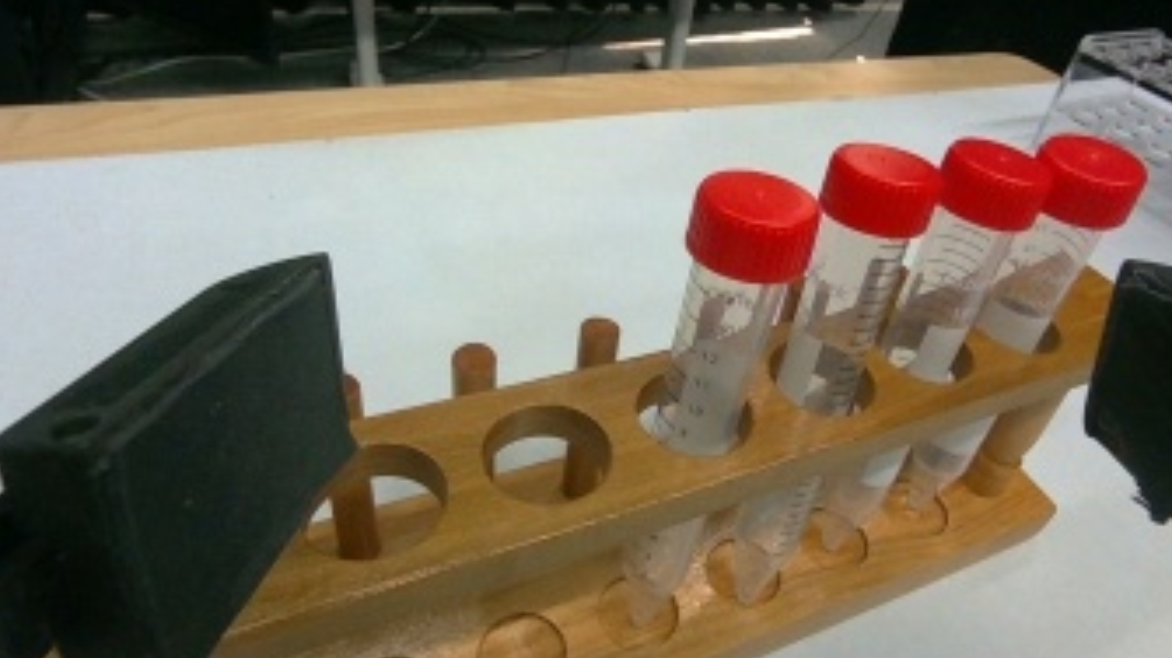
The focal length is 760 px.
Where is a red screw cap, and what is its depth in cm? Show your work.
Position in the image: (876, 194)
Opposite edges: (828, 178), (937, 205)
Size in the image = √((937 − 828)² + (205 − 178)²) = 112 px
Physical size ≈ 2.0 cm
Distance = focal length × physical size / size in the image = 760 × 2.0 / 112 = 13.6 cm
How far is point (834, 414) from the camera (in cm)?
15.2
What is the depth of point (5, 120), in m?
0.380
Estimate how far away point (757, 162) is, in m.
0.414
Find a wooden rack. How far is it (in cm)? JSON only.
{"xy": [470, 586], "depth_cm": 12.0}
